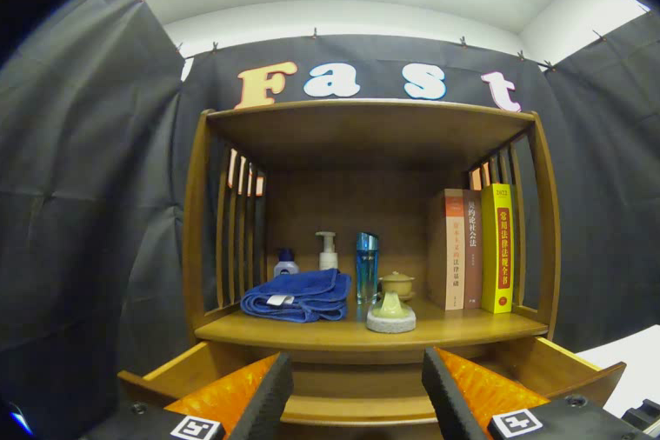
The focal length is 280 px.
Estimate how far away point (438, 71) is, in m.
1.173
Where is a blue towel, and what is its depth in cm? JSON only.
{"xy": [317, 288], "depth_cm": 54.0}
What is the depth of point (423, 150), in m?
0.617
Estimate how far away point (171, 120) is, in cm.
104.1
